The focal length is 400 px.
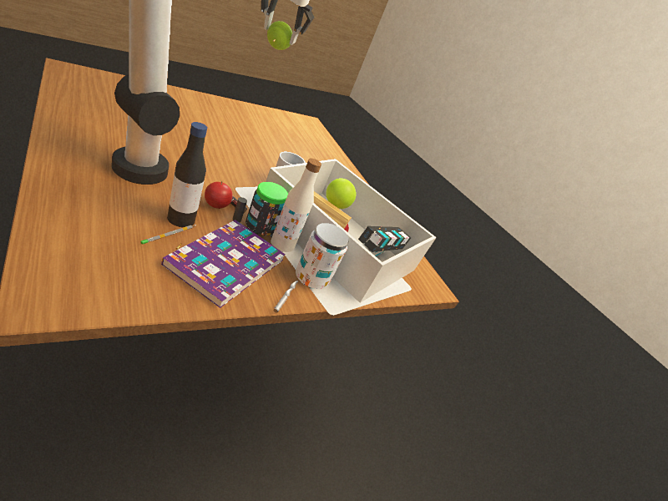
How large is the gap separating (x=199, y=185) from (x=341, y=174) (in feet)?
1.520

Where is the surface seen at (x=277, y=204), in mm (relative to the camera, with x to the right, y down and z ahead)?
(-130, -105, 925)

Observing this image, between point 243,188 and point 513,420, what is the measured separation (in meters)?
1.718

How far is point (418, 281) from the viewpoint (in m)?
1.079

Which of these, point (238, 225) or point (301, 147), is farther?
point (301, 147)

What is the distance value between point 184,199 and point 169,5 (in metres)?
0.367

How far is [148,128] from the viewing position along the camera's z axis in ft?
2.850

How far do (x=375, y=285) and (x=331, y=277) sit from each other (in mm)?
107

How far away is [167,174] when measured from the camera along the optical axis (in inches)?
39.37

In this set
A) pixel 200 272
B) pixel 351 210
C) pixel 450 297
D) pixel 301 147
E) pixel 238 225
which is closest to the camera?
pixel 200 272

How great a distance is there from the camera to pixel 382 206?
111.6 cm

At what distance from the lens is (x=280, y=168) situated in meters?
1.011

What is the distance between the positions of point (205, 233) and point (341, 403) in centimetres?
105.2

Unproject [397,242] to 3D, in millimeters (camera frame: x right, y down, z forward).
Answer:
(160, -20, 1005)

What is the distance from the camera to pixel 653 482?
6.496 feet

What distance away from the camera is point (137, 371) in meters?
1.429

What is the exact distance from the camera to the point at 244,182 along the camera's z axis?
1128mm

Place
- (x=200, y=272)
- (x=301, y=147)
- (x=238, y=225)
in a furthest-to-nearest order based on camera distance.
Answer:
1. (x=301, y=147)
2. (x=238, y=225)
3. (x=200, y=272)

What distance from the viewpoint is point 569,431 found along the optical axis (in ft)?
6.657

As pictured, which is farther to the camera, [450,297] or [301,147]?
[301,147]

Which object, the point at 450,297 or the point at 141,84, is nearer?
the point at 141,84

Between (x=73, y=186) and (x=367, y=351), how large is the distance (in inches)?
56.27

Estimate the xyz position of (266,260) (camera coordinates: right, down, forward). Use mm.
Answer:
(-148, 23, 880)
